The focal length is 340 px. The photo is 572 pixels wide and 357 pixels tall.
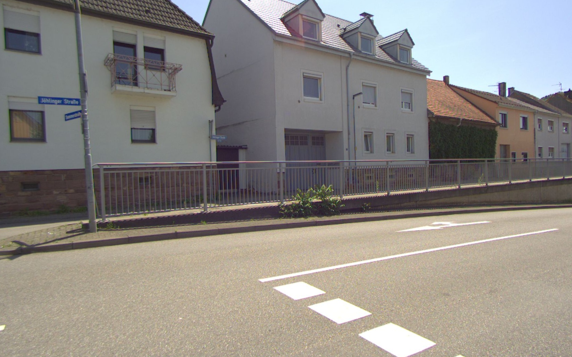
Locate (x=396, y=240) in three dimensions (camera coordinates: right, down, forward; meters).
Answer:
(2.41, 1.31, 7.54)

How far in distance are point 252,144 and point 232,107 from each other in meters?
2.88

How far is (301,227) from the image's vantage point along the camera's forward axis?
30.2 ft

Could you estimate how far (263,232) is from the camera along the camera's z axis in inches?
326

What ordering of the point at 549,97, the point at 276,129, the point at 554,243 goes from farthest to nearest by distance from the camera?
the point at 549,97
the point at 276,129
the point at 554,243

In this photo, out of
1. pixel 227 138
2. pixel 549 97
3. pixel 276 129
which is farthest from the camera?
pixel 549 97

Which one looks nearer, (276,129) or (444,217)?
(444,217)

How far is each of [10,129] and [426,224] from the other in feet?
44.6

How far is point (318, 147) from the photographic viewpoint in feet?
69.7

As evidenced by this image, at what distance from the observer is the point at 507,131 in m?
34.1

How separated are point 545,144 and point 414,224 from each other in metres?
40.1

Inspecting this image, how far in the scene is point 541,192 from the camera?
21482mm

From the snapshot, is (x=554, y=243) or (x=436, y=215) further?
(x=436, y=215)

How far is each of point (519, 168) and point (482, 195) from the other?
4567 millimetres

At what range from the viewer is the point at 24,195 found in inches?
439

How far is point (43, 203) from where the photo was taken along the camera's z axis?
37.6ft

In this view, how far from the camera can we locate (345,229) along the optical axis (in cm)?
895

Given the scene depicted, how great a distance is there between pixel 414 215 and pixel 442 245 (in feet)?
16.4

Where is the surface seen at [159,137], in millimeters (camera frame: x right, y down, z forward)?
(-5127, -1579, 13794)

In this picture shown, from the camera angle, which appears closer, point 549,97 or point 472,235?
point 472,235

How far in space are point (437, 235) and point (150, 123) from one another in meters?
11.1

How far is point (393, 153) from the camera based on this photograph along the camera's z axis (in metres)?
23.0

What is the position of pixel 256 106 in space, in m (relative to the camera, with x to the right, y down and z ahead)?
(-1.60, -3.71, 18.21)
